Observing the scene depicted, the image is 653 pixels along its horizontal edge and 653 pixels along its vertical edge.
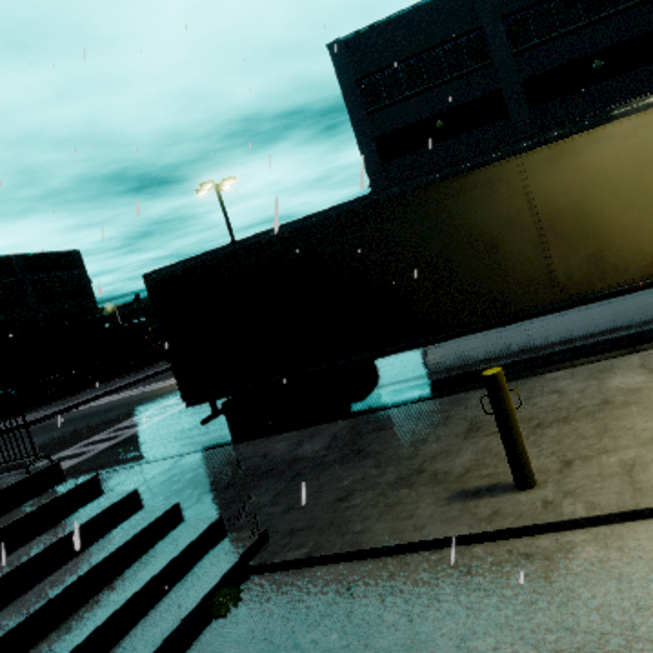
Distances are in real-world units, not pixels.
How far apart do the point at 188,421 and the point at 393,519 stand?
13.7 m

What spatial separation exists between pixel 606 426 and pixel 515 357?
6240 millimetres

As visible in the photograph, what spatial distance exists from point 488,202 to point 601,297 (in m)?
2.35

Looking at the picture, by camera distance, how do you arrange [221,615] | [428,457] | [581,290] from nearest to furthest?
1. [221,615]
2. [428,457]
3. [581,290]

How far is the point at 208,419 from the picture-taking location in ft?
41.1

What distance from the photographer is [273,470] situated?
9207 millimetres

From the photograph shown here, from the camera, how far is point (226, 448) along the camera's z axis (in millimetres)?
11814

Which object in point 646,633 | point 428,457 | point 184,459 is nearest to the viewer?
point 646,633

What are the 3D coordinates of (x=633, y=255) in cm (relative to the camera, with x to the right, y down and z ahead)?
(482, -111, 868)

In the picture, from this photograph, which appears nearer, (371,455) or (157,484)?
(371,455)

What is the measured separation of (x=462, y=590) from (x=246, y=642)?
181 cm

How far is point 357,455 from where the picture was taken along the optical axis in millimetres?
8512

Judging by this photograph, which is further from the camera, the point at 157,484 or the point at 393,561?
the point at 157,484

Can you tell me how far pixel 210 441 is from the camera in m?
14.5

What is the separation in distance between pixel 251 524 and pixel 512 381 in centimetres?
496

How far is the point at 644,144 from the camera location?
834cm

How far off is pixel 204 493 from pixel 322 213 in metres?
5.07

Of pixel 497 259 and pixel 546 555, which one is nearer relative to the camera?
pixel 546 555

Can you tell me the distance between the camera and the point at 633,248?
866 cm

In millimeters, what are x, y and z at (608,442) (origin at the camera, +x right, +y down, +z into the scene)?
(3001, 1224, 6023)

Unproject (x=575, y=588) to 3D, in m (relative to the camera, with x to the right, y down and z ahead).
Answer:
(1.78, 1.85, 4.11)

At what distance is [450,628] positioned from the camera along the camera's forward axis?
4185mm

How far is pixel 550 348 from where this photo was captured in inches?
487
